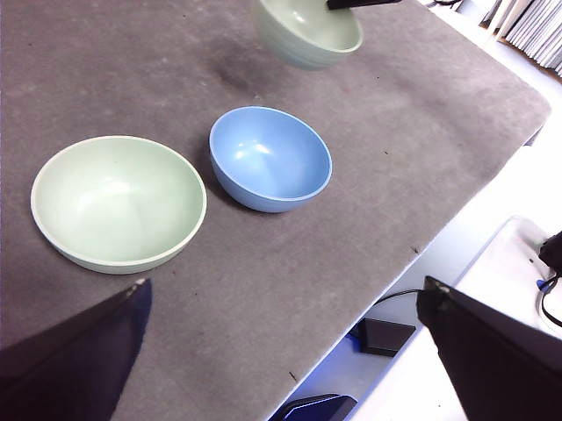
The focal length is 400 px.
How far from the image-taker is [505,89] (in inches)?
31.96

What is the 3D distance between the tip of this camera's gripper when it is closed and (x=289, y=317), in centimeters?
25.9

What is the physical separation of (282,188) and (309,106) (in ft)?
0.580

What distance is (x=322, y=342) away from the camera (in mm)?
376

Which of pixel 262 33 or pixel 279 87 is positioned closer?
pixel 262 33

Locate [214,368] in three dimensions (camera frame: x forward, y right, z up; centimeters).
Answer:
(33.4, -6.1, -13.2)

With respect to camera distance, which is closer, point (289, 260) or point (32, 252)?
point (32, 252)

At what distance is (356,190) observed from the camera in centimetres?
51.1

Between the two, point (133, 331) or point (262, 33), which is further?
point (262, 33)

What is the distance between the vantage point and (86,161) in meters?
0.368

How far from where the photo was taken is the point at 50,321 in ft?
1.043

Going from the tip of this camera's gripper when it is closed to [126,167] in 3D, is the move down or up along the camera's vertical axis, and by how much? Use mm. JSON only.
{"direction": "up", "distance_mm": 69}

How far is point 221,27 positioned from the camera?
2.084ft

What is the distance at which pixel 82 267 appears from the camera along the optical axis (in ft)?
1.153

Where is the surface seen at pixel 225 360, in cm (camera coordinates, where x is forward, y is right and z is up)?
(34.1, -5.3, -12.7)

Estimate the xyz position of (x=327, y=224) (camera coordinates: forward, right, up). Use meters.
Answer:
(0.463, 0.046, -0.015)

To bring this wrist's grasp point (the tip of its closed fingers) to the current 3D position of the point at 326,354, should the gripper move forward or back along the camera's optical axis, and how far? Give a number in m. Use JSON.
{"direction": "forward", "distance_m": 0.239}

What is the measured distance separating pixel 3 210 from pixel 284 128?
29.7 centimetres

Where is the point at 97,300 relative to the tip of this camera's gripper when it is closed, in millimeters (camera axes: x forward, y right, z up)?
(205, -160, -49)

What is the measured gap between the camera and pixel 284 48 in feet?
1.366

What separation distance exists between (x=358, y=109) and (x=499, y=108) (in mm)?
322

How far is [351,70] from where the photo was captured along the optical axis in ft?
2.222

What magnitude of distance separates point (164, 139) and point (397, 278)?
0.311 metres

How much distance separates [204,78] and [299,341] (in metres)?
0.373

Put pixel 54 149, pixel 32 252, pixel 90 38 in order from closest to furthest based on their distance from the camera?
1. pixel 32 252
2. pixel 54 149
3. pixel 90 38

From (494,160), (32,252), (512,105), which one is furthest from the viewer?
(512,105)

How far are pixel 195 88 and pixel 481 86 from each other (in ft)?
1.865
